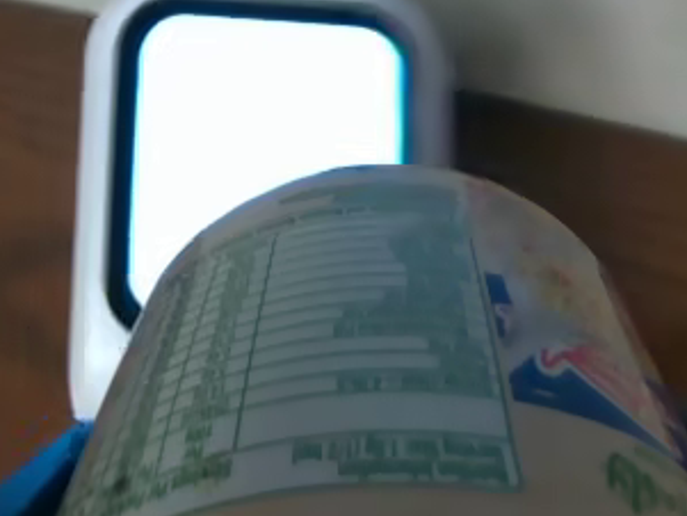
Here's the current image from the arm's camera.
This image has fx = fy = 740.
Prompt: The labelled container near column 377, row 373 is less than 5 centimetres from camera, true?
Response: no

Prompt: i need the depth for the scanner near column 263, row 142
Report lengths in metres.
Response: 0.170 metres

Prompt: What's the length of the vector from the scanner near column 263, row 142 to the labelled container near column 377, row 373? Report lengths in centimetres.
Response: 11.7 centimetres

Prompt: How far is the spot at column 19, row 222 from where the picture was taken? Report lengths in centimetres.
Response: 24.3 centimetres

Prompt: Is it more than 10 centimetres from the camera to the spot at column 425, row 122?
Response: yes

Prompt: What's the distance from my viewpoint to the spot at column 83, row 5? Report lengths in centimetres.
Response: 26.6 centimetres

